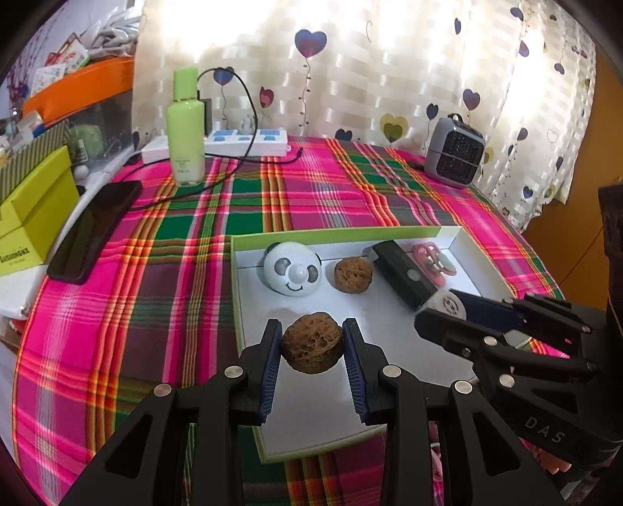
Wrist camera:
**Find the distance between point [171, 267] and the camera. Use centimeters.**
Around 18.1 centimeters

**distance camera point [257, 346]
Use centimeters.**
Around 9.3 centimeters

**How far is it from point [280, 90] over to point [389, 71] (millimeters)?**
Around 249 millimeters

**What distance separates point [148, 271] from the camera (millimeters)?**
Around 175 millimeters

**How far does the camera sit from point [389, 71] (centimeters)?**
Around 38.6 centimeters

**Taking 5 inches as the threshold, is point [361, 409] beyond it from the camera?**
Nope

